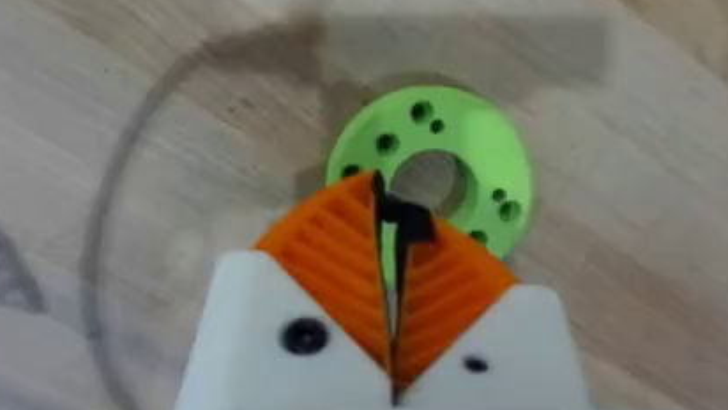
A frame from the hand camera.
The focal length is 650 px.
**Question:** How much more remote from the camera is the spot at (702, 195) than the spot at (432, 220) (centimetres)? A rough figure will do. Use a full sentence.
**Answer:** The difference in camera distance, the spot at (702, 195) minus the spot at (432, 220), is 11 cm.

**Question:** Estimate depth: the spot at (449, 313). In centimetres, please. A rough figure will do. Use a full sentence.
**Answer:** The spot at (449, 313) lies at roughly 16 cm from the camera.

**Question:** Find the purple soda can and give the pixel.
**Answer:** I don't see any purple soda can in this image.

